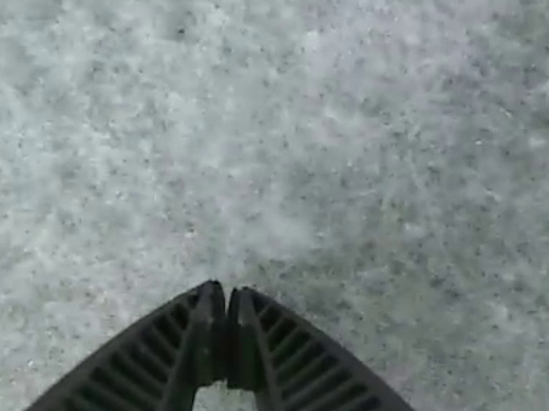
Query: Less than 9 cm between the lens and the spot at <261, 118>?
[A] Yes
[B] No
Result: [B] No
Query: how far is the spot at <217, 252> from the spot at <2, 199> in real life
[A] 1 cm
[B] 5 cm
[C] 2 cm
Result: [B] 5 cm
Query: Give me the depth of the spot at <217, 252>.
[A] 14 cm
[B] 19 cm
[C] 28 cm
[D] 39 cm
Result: [A] 14 cm
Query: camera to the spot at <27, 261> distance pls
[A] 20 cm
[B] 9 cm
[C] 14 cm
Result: [C] 14 cm
